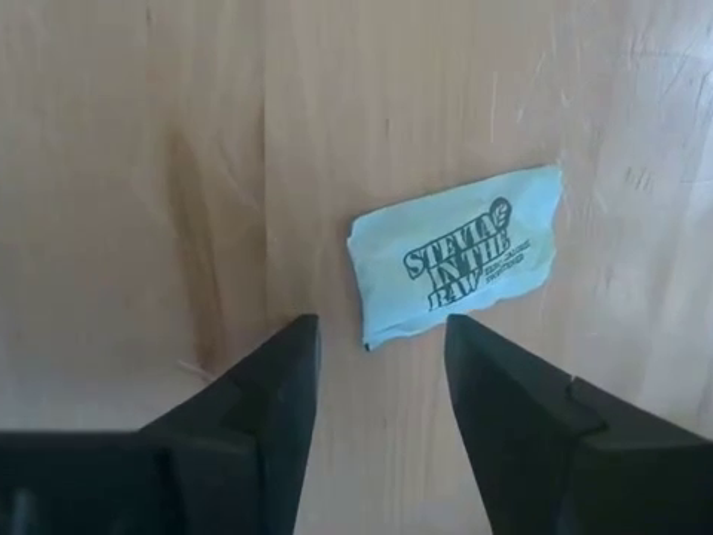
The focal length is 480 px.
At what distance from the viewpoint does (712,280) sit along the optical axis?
17.7 centimetres

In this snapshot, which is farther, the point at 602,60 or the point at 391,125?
the point at 602,60

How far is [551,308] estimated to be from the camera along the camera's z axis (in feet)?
0.466

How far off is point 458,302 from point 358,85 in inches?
2.33

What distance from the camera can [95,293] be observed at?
0.085 m

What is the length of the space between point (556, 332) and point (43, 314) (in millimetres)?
131

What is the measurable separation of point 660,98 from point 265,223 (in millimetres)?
119

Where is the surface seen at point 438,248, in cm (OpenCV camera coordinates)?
(2.0, -0.4, 11.7)

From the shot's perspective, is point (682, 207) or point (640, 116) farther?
point (682, 207)

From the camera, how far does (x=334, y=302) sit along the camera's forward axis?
108 millimetres

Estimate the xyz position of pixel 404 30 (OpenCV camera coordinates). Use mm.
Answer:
(10, -48, 98)

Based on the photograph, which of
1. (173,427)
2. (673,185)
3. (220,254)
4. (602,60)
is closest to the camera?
(173,427)

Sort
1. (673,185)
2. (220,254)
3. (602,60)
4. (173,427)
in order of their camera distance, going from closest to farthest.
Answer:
(173,427)
(220,254)
(602,60)
(673,185)

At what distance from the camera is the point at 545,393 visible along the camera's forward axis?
0.068 metres

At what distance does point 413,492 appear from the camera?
0.137 meters

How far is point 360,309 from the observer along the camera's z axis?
112mm

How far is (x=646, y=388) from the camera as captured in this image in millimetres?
178

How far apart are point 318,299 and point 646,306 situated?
12.0 centimetres

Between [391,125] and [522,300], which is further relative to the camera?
[522,300]

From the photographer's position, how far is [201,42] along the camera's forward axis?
0.082 meters

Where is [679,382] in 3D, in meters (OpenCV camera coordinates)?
(0.122, 0.044, 0.187)

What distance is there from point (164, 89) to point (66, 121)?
0.017 meters

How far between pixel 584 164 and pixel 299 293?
8.6cm
